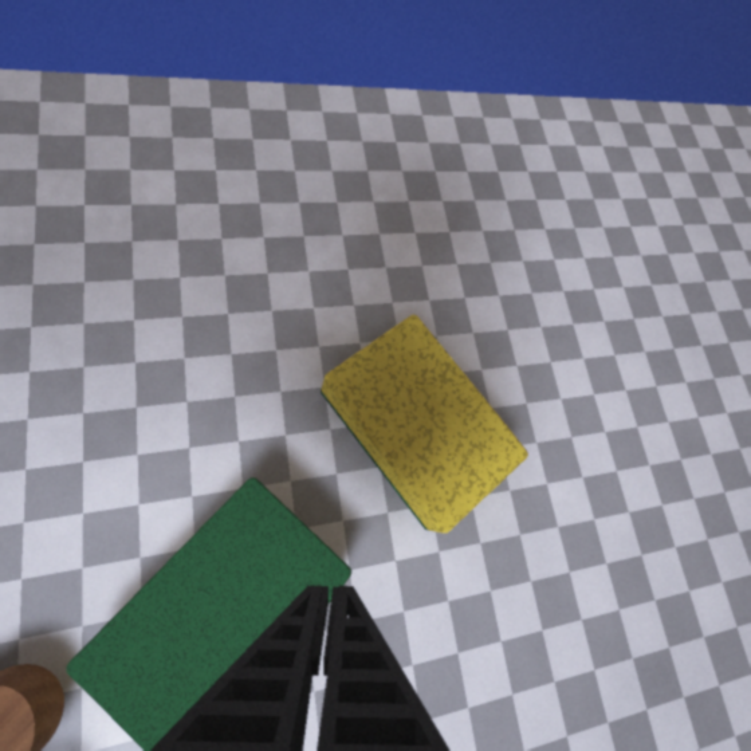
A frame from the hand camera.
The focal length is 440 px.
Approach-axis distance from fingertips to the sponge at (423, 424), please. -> About 0.123 metres.
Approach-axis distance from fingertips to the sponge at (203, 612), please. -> About 0.060 metres.
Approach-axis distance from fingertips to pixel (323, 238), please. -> About 0.208 metres.
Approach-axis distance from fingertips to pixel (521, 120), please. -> About 0.302 metres.
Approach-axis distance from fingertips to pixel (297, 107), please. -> About 0.258 metres.
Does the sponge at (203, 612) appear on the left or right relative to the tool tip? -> Left.
